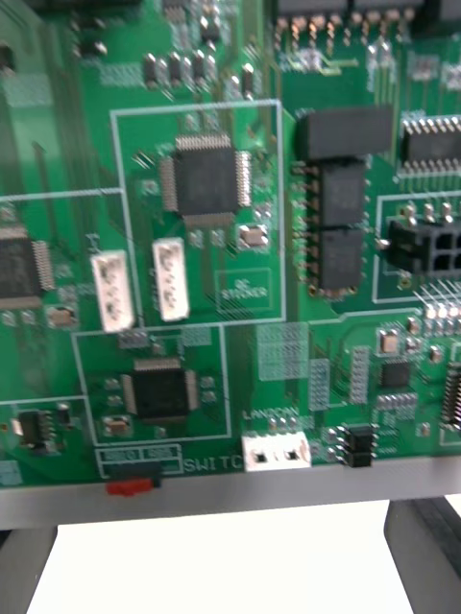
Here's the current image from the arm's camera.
pixel (410, 346)-to-pixel (101, 567) depth gap	0.15 metres.
dist pixel (410, 198) to pixel (410, 346)	0.03 metres.
nearer the camera, pixel (369, 338) or pixel (297, 517)	Pixel (369, 338).
